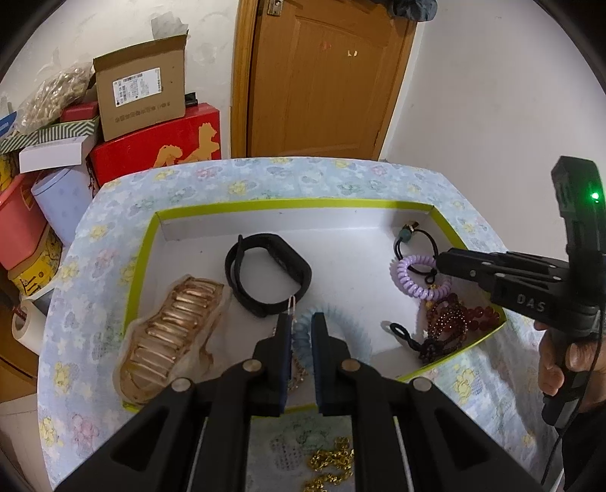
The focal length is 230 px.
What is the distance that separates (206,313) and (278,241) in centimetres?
8.3

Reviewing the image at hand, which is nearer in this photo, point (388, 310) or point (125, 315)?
point (125, 315)

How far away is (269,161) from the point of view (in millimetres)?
295

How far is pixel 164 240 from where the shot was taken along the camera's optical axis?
0.583 feet

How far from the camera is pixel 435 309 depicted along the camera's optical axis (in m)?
0.160

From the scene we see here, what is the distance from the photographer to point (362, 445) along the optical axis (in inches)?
1.75

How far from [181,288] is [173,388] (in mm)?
65

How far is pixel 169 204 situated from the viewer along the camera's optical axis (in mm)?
219

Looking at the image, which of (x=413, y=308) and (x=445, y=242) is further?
(x=445, y=242)

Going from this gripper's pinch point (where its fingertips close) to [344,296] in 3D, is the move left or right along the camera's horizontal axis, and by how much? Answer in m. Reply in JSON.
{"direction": "right", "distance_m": 0.034}

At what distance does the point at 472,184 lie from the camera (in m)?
0.906

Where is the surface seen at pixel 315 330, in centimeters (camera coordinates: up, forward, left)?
(-3.3, 10.3, -0.7)

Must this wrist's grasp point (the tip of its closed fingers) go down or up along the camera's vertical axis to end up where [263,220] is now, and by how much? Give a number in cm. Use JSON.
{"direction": "up", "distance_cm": 6.8}

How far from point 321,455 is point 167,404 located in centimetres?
9.7

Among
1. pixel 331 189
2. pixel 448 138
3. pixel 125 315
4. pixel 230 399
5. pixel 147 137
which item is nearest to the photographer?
pixel 230 399

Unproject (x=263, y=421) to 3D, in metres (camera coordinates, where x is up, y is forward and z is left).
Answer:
(-0.094, 0.110, 0.021)

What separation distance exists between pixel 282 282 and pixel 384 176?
0.247 metres

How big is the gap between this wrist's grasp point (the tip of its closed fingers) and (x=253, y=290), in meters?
0.050

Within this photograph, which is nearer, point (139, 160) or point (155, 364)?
point (155, 364)

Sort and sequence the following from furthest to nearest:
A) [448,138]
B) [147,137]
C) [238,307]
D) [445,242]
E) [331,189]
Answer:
1. [448,138]
2. [147,137]
3. [331,189]
4. [445,242]
5. [238,307]

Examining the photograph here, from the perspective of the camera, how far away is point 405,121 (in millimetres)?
1099

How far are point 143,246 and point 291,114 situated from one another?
34.66 inches

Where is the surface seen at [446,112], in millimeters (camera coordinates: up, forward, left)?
(774, 856, -772)

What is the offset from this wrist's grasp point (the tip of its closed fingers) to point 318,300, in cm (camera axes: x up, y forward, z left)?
(0.5, 3.7, -1.4)

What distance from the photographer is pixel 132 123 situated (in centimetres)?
41.1

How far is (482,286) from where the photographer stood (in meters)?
0.123

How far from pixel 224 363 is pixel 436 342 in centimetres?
14.5
